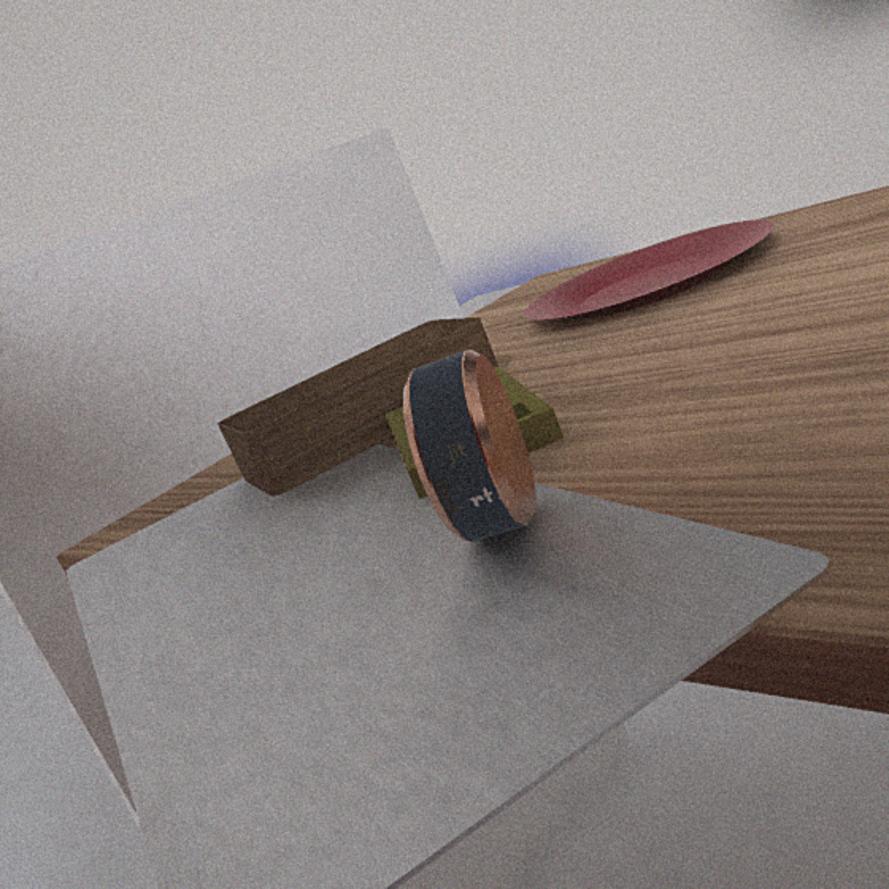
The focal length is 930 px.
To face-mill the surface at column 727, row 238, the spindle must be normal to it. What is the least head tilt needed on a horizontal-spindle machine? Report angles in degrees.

73

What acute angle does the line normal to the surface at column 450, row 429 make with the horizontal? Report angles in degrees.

30

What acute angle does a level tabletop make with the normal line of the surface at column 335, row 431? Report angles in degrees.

0

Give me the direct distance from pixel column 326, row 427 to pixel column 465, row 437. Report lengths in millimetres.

289

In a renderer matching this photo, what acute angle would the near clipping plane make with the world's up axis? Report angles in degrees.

15

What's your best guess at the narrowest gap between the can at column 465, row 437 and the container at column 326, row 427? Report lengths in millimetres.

208

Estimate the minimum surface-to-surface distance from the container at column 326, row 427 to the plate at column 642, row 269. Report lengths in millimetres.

77

